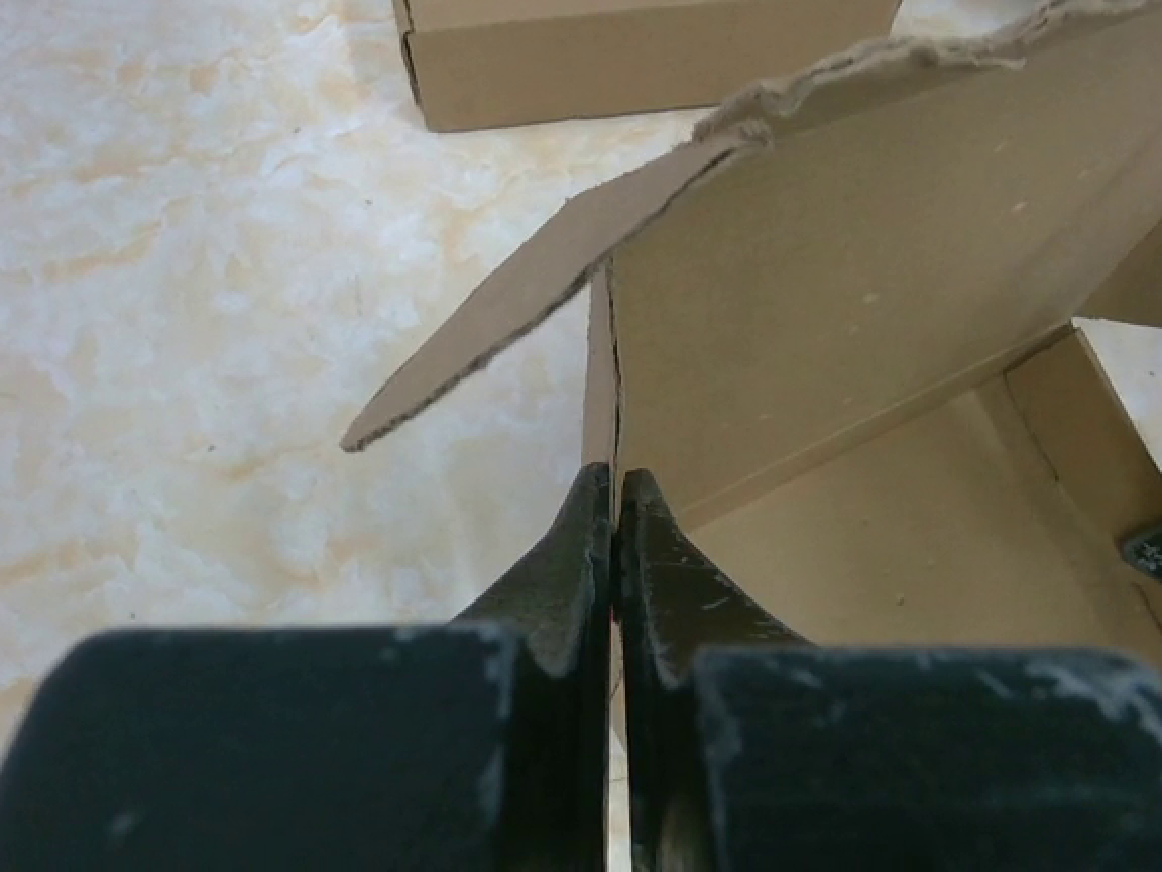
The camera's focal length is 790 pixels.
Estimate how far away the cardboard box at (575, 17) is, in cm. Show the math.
Physical span: about 25.8 cm
Opposite edges: (398, 17), (892, 17)
Span in pixels = 892 - 398 = 494 px
Depth = focal length * physical span / span in pixels = 790 * 25.8 / 494 = 41.3 cm
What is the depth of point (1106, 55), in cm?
17.7
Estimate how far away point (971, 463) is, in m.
0.382
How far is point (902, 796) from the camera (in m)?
0.030
